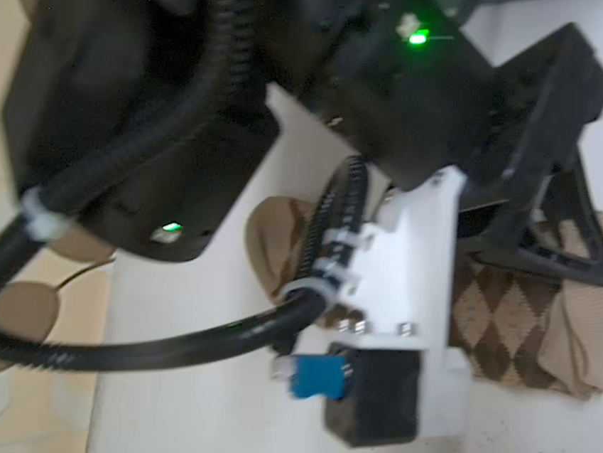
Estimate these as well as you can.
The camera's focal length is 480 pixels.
1. Depth estimate for the spot at (574,180), please. Answer in inches.
7.3
2. Would you say the spot at (239,43) lies more than 3 inches from where the camera is? Yes or no?
yes
3. depth from camera for the spot at (86,439)
Answer in inches.
25.8
4. Determine the additional camera distance of the spot at (343,187) over the spot at (432,375). Answer in inches.
1.0
5. Between the spot at (432,375) and the spot at (574,180), how far is it? Answer in inches.
4.1
6. How far away does the spot at (112,56) sit from the point where this was shot? Answer in inches.
6.2
7. Based on this photo, what's the distance between the spot at (361,79) and the spot at (86,439)? Answer in inches.
25.0
